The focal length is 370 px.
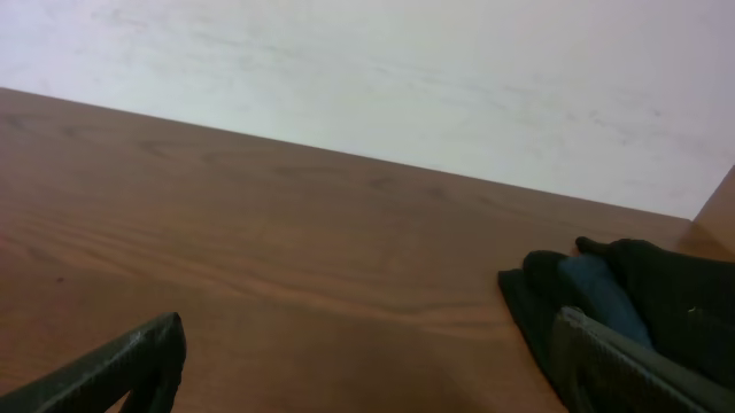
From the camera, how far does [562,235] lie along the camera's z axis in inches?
20.03

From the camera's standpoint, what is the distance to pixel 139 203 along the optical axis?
1.314 feet

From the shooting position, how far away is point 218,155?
530 millimetres

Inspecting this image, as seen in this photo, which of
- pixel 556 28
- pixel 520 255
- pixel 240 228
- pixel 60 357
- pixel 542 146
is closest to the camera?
pixel 60 357

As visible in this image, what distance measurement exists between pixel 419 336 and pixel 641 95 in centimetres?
50.5

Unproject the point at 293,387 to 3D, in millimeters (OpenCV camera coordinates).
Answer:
(-49, 127, 257)

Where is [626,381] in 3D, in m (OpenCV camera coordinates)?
(0.047, 0.031, 0.066)

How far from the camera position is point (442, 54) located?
52.5 cm

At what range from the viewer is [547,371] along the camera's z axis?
302mm

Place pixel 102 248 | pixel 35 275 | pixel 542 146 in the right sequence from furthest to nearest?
pixel 542 146
pixel 102 248
pixel 35 275

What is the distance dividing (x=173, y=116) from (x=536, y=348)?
597 mm

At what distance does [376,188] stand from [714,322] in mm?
391

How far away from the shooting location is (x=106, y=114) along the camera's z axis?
580mm

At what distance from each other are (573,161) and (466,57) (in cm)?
24.5

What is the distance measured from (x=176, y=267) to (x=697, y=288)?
0.52 meters

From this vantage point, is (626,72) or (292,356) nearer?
(292,356)

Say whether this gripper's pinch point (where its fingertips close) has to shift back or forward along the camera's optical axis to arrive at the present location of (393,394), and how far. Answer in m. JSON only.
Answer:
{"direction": "forward", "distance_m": 0.172}

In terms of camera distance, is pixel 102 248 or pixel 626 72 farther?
pixel 626 72

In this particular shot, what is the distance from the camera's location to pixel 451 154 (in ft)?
1.96

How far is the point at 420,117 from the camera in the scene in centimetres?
57.0

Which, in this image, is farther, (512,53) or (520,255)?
(512,53)

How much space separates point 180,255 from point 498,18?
1.602 feet

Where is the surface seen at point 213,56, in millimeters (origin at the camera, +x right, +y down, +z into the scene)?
(-223, -219, 547)

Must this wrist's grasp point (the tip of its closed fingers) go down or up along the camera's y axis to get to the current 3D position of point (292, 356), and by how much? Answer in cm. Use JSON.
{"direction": "down", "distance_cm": 7.9}

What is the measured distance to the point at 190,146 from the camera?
1.767 ft

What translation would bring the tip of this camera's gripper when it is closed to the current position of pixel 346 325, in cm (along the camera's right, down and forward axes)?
(-1.5, 6.6, 21.7)

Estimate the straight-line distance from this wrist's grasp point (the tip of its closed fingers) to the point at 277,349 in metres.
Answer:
0.21
